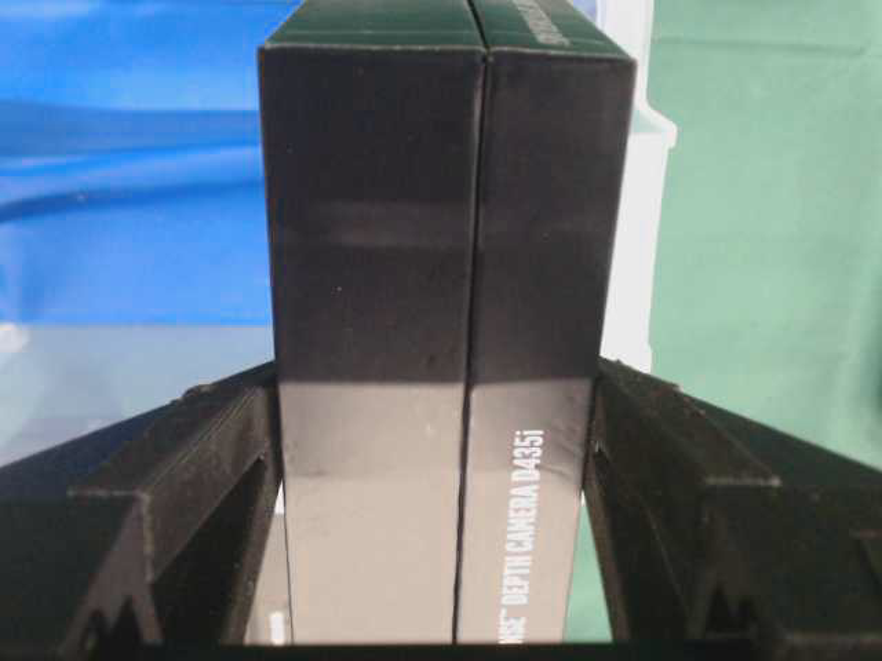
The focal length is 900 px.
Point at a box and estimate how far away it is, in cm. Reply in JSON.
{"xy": [372, 83], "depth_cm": 10.9}
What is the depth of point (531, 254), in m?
0.13
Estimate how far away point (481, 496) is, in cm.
14.9
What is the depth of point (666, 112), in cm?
42.7
